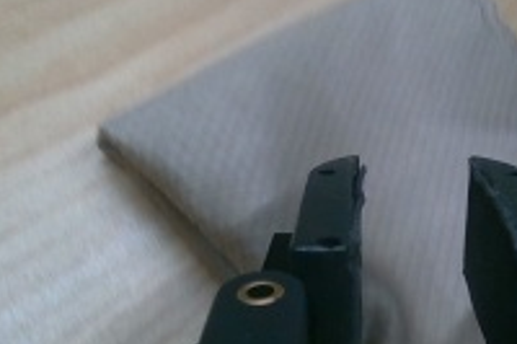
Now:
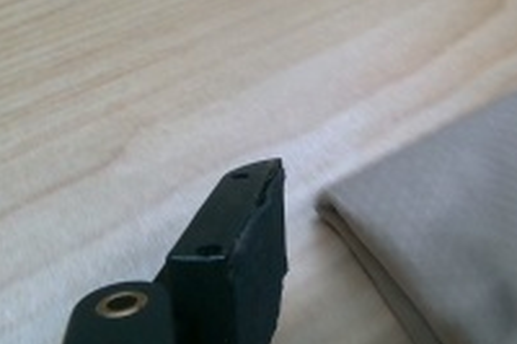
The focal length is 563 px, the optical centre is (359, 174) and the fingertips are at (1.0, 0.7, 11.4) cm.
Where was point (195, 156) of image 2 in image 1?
out of view
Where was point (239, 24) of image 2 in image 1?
out of view
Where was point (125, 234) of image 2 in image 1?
out of view
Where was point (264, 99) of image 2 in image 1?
[51, 49]
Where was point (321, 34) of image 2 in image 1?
out of view
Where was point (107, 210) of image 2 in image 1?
out of view
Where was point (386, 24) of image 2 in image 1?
out of view
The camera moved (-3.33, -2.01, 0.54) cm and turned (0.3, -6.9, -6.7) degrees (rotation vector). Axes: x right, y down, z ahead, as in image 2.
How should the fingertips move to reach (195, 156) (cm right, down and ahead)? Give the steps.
In image 1: out of view, so can't triangulate
Depth ≈ 13.5 cm
Right of the camera = (x − centre x) × depth / focal length = (195 − 359) × 13.5 / 563 = -3.9 cm
Down from the camera = (y − centre y) × depth / focal length = (156 − 174) × 13.5 / 563 = -0.4 cm
From the fingertips = (right, down, depth) − fingertips = (-3.9, -0.4, 13.5) − (1.0, 0.7, 11.4) = (-4.9, -1.1, 2.1) cm
Between the fingers? no
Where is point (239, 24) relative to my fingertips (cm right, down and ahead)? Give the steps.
In image 1: out of view, so can't triangulate
Depth ≈ 15.8 cm
Right of the camera = (x − centre x) × depth / focal length = (239 − 359) × 15.8 / 563 = -3.4 cm
Down from the camera = (y − centre y) × depth / focal length = (24 − 174) × 15.8 / 563 = -4.2 cm
From the fingertips = (right, down, depth) − fingertips = (-3.4, -4.2, 15.8) − (1.0, 0.7, 11.4) = (-4.4, -4.9, 4.4) cm
Between the fingers? no
